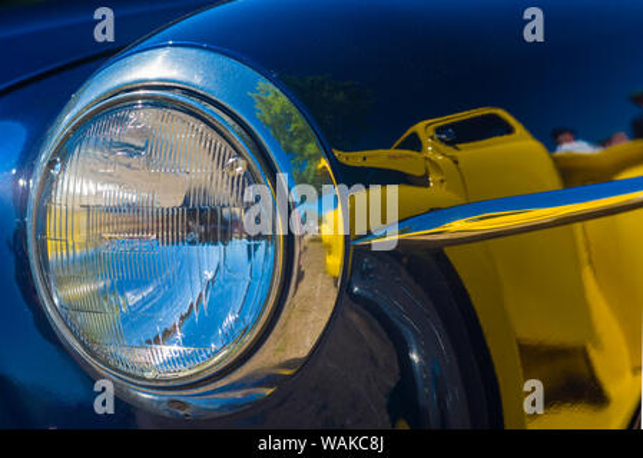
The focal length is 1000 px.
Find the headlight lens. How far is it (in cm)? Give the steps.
Location: (153, 241)
Edges: (119, 106), (188, 375)
Size in pixels = √((188 - 119)² + (375 - 106)²) = 278 px
Physical size ≈ 17.3 cm
Depth = focal length × physical size / size in pixels = 1000 × 17.3 / 278 = 62.2 cm
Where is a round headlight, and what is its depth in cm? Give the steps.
Location: (184, 231)
Edges: (158, 47), (212, 414)
Size in pixels = √((212 - 158)² + (414 - 47)²) = 371 px
Physical size ≈ 23.1 cm
Depth = focal length × physical size / size in pixels = 1000 × 23.1 / 371 = 62.3 cm
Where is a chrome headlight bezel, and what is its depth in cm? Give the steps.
Location: (245, 129)
Edges: (162, 49), (245, 404)
Size in pixels = √((245 - 162)² + (404 - 49)²) = 365 px
Physical size ≈ 22.9 cm
Depth = focal length × physical size / size in pixels = 1000 × 22.9 / 365 = 62.7 cm
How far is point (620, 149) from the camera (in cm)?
61.0
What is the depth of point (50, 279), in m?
0.67
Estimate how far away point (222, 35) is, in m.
0.67
